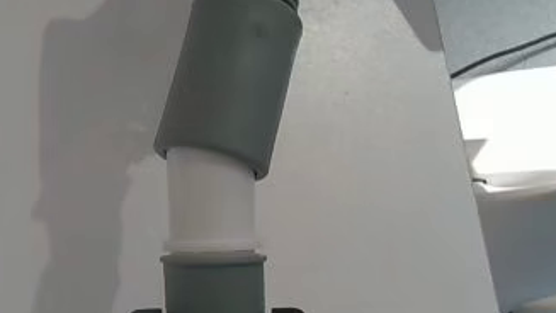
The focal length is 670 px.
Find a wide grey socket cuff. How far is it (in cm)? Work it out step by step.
Position in the image: (230, 85)
Endpoints: (176, 65), (286, 91)
Apparent span = √((286 − 176)² + (91 − 65)²) = 113 px
True span ≈ 2.8 cm
Depth = focal length × true span / apparent span = 670 × 2.8 / 113 = 16.6 cm
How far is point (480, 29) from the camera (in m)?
1.096
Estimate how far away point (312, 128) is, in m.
0.277
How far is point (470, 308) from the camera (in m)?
0.283
